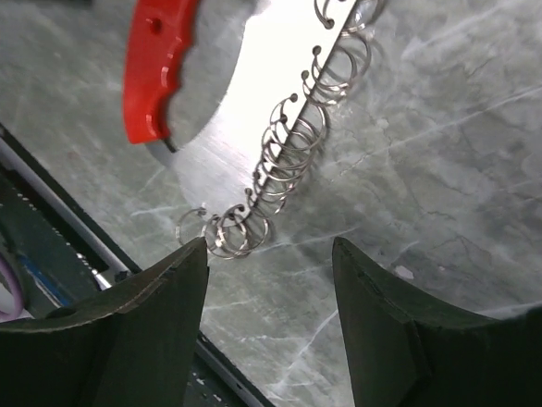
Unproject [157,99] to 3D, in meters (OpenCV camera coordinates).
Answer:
(-0.054, -0.049, 0.173)

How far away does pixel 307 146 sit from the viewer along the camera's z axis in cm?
15.5

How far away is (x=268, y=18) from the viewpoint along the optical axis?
143mm

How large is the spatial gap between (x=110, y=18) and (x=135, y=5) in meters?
0.018

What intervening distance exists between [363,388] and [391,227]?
2.91 inches

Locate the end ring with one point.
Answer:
(224, 233)

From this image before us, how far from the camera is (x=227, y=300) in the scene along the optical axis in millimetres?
214

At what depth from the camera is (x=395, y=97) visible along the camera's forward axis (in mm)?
132

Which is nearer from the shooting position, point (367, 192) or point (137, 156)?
point (367, 192)

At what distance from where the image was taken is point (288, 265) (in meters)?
0.184

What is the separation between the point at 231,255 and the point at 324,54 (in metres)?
0.113

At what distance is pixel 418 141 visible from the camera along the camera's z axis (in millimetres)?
134

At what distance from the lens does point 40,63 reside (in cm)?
21.3

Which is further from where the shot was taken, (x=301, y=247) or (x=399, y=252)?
(x=301, y=247)

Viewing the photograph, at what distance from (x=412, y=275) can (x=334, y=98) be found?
0.082 meters

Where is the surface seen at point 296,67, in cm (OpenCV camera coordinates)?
(1.0, -5.5, 14.5)

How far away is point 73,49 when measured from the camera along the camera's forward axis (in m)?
0.197

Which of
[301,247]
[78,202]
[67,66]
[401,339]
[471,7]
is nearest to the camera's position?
[401,339]
